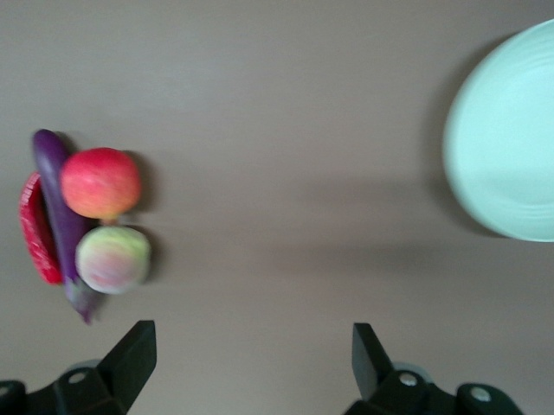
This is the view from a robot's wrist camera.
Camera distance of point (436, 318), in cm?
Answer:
41.2 centimetres
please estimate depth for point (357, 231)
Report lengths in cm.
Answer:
39.7 centimetres
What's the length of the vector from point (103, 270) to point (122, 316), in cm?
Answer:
11.8 centimetres
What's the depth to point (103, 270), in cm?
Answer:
36.2 centimetres
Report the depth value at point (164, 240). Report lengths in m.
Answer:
0.419 metres
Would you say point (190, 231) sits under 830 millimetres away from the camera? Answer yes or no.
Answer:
yes
